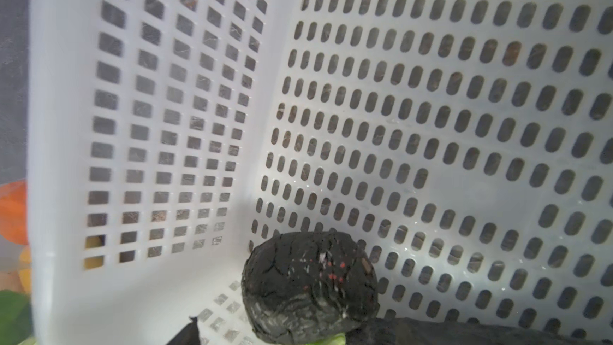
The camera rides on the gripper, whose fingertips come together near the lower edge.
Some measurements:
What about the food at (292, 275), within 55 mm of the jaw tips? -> Yes.
